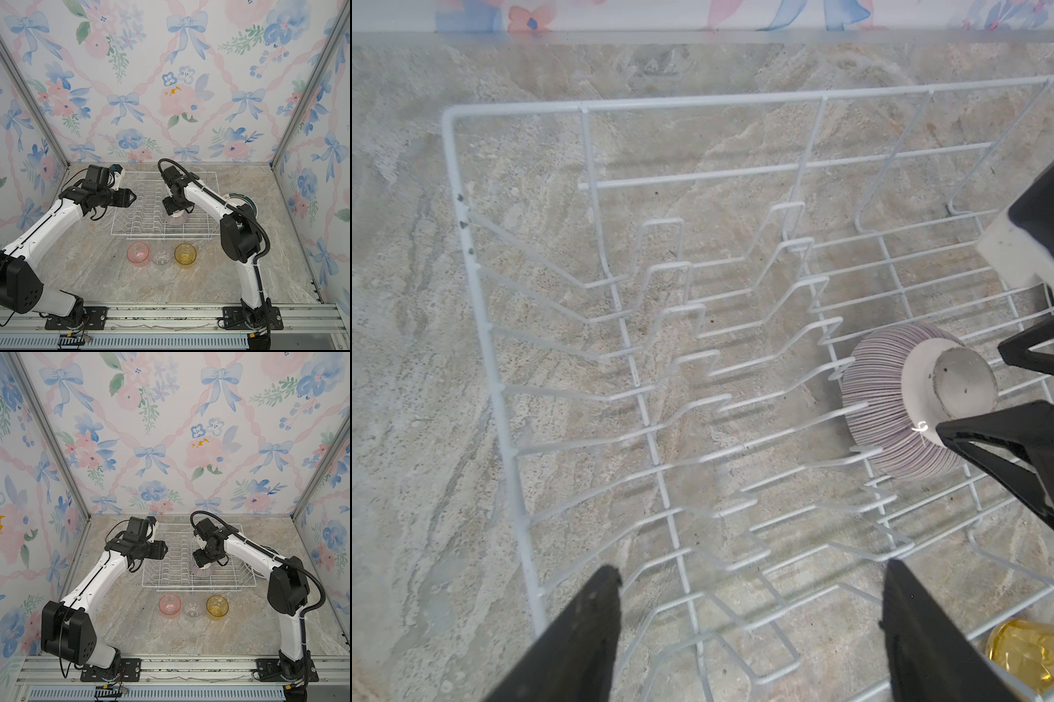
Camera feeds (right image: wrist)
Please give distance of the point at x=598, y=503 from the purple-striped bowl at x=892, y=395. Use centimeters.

Best guess: 20.8 centimeters.

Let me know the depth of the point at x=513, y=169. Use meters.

0.321 meters.

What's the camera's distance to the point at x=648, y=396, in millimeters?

Somewhere near 292 millimeters.

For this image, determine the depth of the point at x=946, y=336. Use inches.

The depth is 10.3 inches.

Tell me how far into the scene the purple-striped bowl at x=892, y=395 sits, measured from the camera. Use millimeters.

Somewhere near 250 millimeters.

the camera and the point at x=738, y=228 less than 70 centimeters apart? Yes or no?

yes

